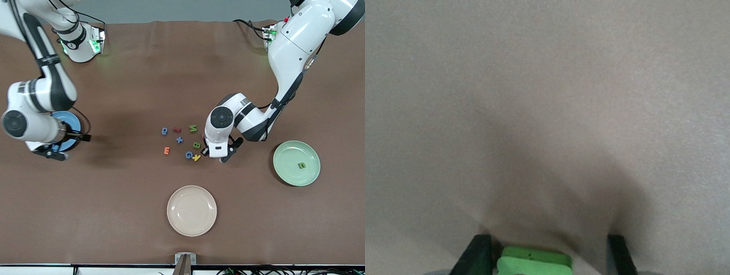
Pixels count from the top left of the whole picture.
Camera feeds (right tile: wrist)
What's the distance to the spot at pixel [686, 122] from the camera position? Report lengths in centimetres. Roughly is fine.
14 centimetres
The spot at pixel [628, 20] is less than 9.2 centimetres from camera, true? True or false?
false
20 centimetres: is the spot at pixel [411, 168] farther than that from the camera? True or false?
false
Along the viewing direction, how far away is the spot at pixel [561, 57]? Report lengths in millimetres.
139 millimetres
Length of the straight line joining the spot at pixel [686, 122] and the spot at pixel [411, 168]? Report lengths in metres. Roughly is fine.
0.12 metres
